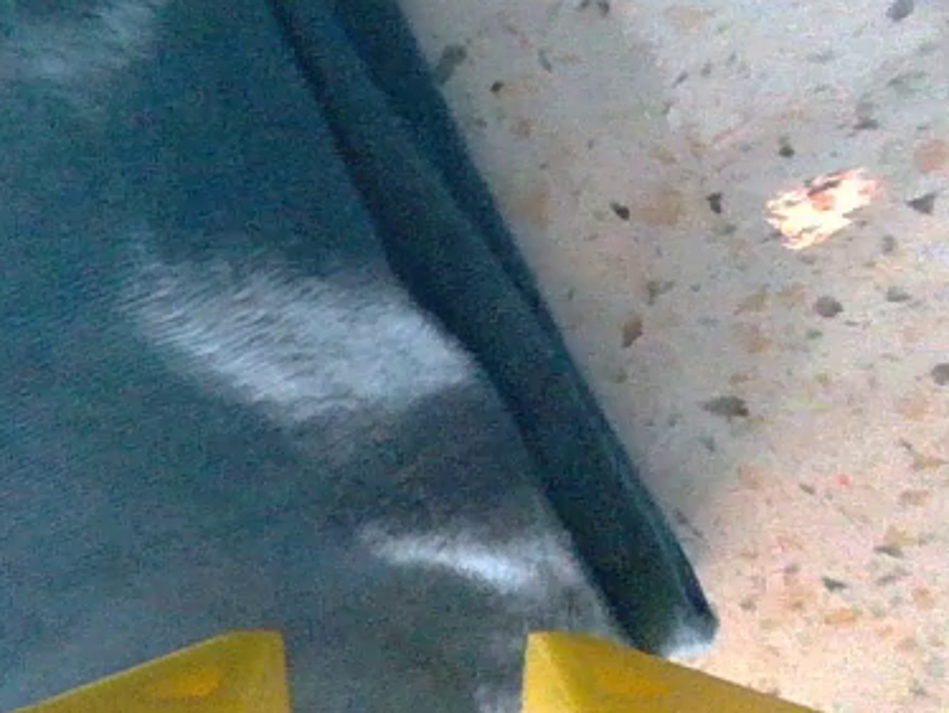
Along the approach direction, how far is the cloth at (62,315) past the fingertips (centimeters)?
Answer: 1.5 centimetres.
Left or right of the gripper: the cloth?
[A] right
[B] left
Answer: B
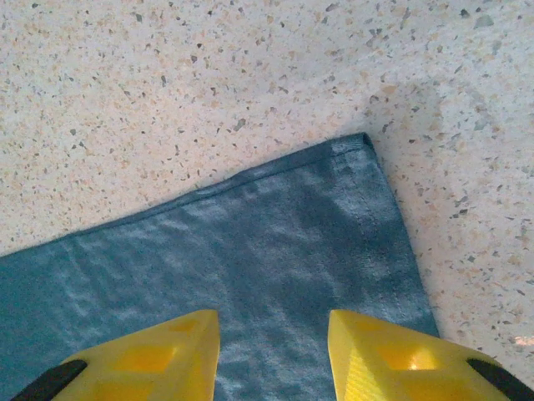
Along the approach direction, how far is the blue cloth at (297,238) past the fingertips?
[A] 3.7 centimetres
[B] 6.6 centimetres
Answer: B
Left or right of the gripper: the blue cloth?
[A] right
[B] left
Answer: A
